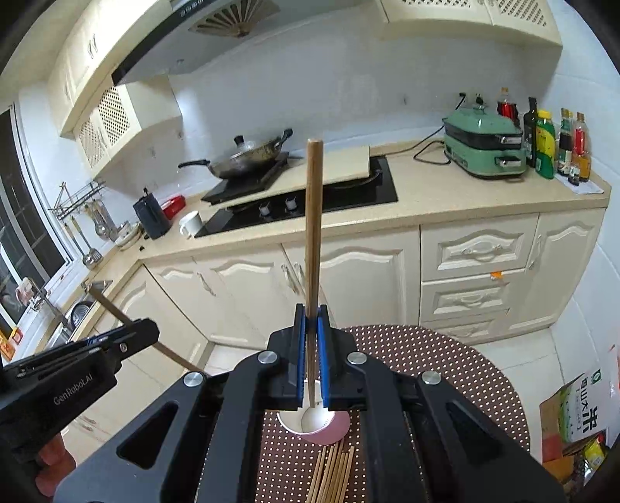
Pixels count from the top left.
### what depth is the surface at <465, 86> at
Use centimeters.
67.4 cm

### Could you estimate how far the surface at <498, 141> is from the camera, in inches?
18.3 in

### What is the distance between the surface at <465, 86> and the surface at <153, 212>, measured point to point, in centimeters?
158.4 cm

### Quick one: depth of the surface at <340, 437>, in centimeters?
27.6 cm

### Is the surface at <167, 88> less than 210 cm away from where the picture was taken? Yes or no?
yes

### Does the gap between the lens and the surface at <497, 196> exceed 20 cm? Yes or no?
yes

